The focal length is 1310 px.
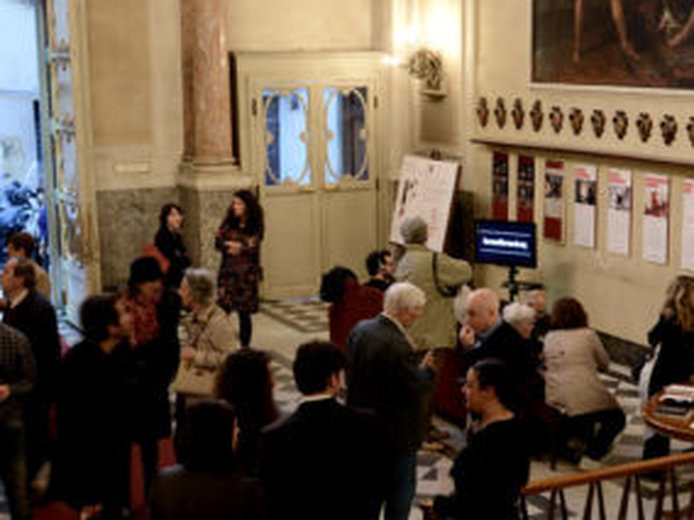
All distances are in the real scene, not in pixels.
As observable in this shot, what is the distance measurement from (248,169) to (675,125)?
5811 mm

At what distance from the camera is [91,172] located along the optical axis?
14.6 m

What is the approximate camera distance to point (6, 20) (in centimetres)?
2204

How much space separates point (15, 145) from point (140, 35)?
7560 mm

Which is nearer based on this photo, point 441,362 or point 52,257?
point 441,362

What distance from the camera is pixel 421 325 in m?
9.61

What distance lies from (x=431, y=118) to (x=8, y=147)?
8.96 meters

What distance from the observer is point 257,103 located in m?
15.2

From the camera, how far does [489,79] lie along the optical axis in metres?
13.9

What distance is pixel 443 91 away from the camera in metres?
14.8

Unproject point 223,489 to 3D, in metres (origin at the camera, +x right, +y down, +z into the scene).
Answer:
(-0.43, 0.80, 4.61)

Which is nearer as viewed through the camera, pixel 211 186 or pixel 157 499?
pixel 157 499

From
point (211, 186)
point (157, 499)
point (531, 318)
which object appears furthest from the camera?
point (211, 186)

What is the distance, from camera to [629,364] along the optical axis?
11.7 metres

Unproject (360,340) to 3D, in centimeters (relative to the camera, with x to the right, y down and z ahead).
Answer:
(7, 41, 668)

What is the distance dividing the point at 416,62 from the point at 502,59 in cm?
163

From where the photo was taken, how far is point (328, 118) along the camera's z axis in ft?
51.1

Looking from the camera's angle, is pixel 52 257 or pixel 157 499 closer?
pixel 157 499

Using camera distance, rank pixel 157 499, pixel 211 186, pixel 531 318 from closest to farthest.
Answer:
pixel 157 499 → pixel 531 318 → pixel 211 186

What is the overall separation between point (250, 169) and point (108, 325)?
8.69 metres

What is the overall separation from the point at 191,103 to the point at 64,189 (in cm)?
169

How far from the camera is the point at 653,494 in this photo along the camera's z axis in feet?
27.2

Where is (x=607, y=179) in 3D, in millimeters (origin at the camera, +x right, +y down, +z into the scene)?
(2403, -747, 11974)
